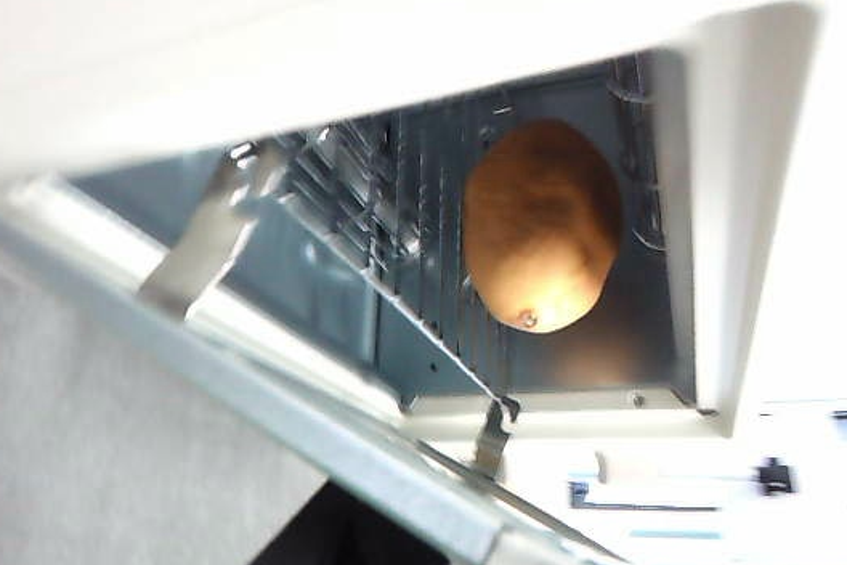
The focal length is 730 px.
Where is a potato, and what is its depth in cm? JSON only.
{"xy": [541, 227], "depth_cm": 26.0}
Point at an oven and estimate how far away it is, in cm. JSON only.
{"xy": [305, 28], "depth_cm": 10.1}
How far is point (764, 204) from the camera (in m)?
0.131
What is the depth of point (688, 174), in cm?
13.7
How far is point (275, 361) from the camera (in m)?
0.289
